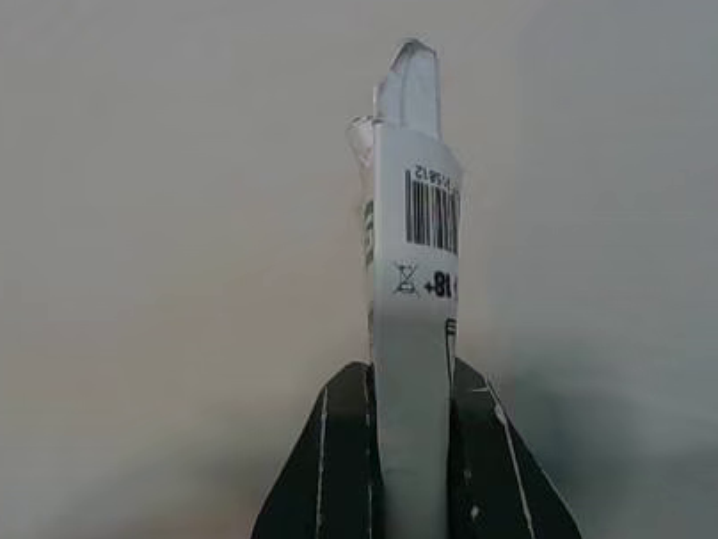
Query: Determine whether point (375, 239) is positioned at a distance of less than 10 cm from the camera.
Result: yes
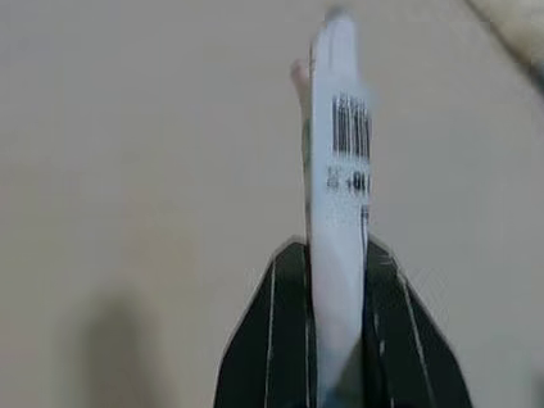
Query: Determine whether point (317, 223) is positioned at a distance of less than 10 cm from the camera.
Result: yes
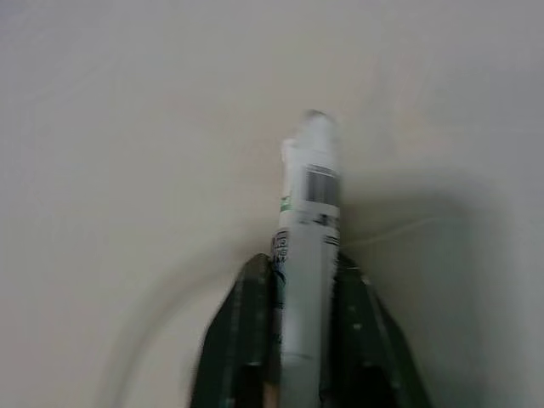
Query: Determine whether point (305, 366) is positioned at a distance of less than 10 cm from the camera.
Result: yes
